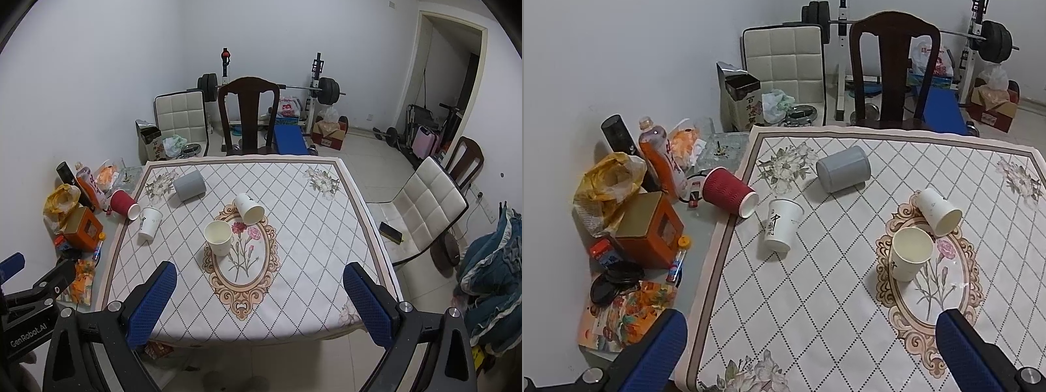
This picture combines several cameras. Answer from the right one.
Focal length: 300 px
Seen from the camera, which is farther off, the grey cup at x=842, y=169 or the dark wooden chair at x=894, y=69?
dark wooden chair
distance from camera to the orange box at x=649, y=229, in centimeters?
52.0
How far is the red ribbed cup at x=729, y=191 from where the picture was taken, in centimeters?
63.0
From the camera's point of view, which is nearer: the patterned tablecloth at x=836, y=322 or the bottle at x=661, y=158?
patterned tablecloth
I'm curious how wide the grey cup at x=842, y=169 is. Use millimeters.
79
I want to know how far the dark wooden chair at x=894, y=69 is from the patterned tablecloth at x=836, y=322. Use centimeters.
119.0
